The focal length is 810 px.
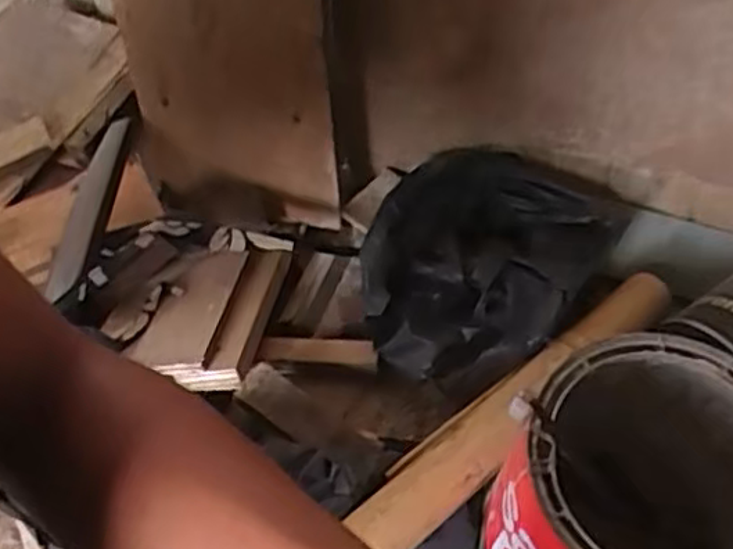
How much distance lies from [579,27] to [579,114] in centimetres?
7.5

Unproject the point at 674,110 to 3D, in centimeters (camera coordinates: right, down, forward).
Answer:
(23.0, -12.2, 61.8)

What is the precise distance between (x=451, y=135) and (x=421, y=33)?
9.7 centimetres

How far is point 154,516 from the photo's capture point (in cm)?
28.6

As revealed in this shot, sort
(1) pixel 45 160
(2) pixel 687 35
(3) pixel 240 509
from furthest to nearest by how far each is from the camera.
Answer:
(1) pixel 45 160
(2) pixel 687 35
(3) pixel 240 509

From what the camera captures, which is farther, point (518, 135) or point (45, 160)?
point (45, 160)

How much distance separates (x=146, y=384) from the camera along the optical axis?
32.1 centimetres

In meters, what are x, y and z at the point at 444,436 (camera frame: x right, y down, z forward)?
(0.053, 0.110, 0.550)

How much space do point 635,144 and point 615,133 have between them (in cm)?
1.7

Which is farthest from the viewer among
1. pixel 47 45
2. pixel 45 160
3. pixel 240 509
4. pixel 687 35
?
pixel 47 45

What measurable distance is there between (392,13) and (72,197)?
13.74 inches

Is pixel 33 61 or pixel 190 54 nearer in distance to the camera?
pixel 190 54

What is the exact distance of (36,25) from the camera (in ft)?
3.093

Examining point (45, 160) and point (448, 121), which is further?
point (45, 160)

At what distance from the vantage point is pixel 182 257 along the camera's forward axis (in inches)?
26.49

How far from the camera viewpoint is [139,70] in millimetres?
705

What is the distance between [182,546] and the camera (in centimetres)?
27.6

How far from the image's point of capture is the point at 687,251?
670 mm

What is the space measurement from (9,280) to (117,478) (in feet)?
0.298

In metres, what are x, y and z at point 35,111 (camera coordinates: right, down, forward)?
(-0.344, -0.168, 0.849)

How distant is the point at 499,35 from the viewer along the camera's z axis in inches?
24.46

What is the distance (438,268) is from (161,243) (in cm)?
22.6

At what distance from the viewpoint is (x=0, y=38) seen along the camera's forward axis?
939 millimetres
